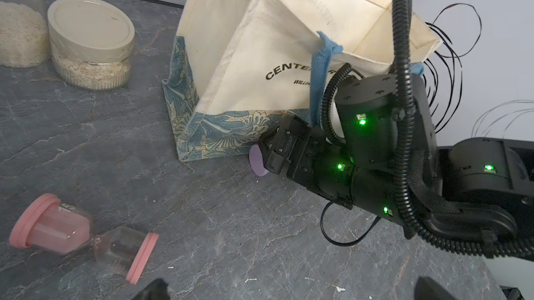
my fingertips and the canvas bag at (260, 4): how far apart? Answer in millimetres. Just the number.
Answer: 178
